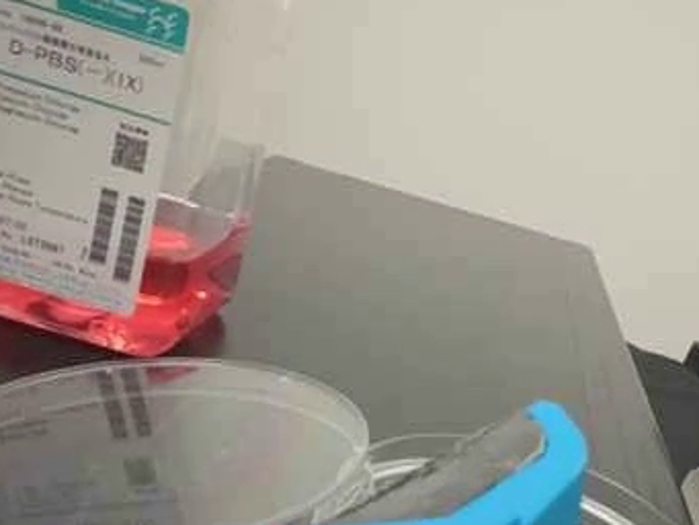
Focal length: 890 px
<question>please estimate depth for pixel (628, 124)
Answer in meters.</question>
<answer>0.984 meters from the camera.</answer>
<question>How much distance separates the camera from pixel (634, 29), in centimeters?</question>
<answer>About 96.1 centimeters.</answer>
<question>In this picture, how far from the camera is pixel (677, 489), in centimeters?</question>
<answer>Roughly 28.2 centimeters.</answer>
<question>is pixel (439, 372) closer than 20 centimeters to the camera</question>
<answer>no</answer>
